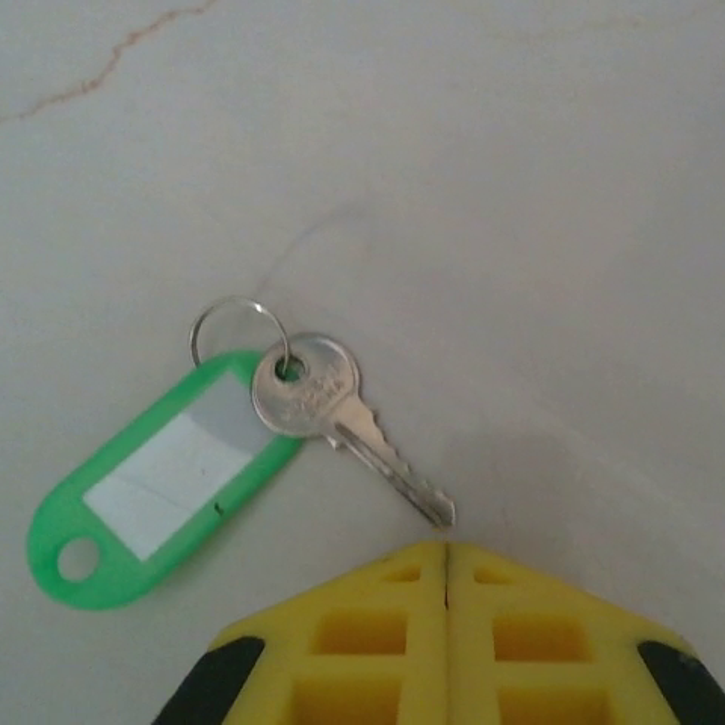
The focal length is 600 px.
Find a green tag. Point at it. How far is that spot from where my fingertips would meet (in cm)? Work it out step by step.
Where the fingertips would meet: pixel (449, 574), depth ≈ 9.4 cm
Green tag: pixel (157, 490), depth ≈ 9.6 cm
Forward = object depth - fingertip depth = 9.6 - 9.4 = 0.2 cm
Right of the fingertips ≈ -4.8 cm
Down from the fingertips ≈ -1.3 cm
Straight-line distance = √(forward² + right² + down²) = √(0.2² + (-4.8)² + (-1.3)²) = 5.0 cm
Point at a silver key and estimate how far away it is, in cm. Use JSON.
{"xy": [320, 404], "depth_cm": 10.0}
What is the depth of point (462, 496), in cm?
9.6
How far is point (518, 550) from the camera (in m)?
0.094
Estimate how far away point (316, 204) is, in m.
0.109
